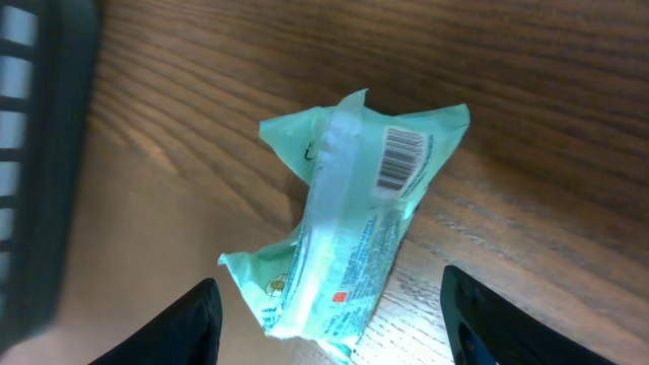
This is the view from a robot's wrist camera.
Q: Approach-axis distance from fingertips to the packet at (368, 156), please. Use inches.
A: 1.5 in.
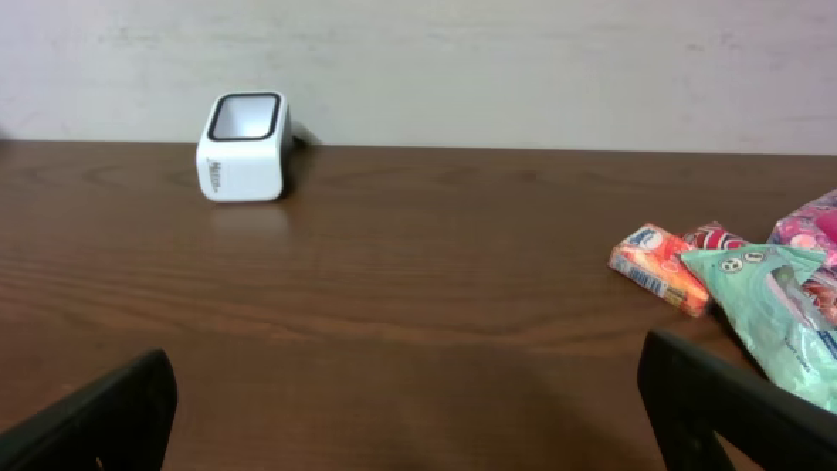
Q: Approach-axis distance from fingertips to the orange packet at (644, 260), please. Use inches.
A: 9.4 in.
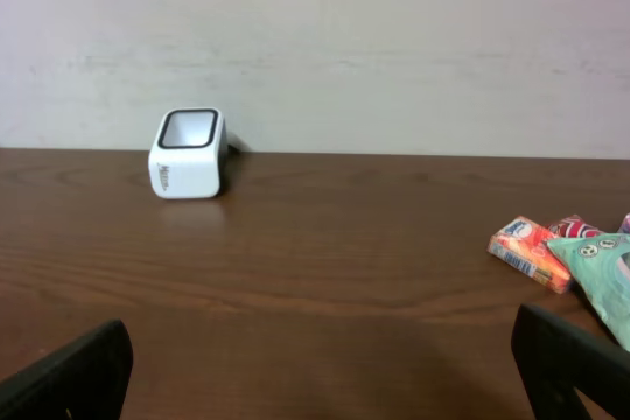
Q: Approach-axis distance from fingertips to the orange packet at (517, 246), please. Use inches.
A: 9.4 in.
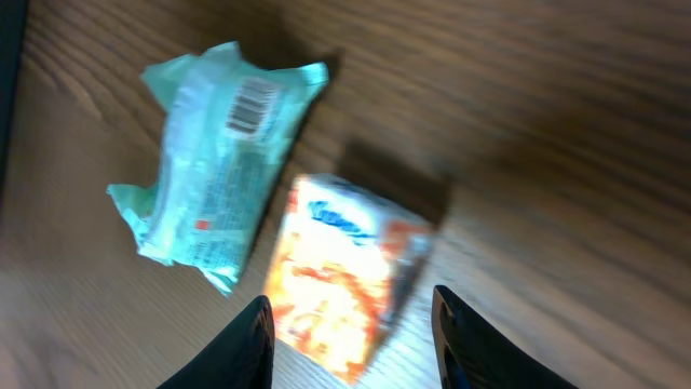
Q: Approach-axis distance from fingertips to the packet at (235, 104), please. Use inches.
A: 2.9 in.
